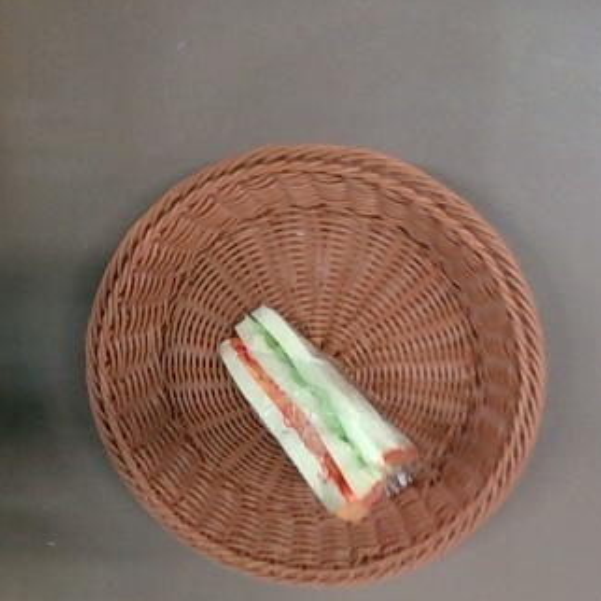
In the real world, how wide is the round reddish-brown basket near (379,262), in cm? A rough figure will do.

Approx. 29 centimeters

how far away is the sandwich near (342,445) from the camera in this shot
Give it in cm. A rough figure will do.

Approx. 41 centimeters

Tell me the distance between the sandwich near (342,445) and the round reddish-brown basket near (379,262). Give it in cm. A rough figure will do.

Approx. 13 centimeters

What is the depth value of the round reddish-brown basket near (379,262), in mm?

Approx. 472 millimeters

